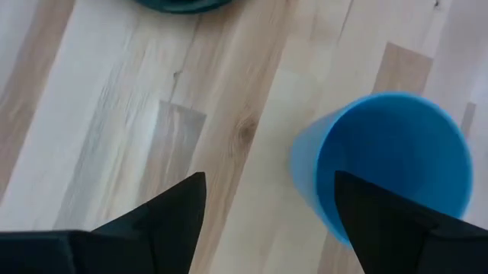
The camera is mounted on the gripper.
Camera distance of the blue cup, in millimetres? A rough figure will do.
About 158 millimeters.
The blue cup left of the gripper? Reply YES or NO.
NO.
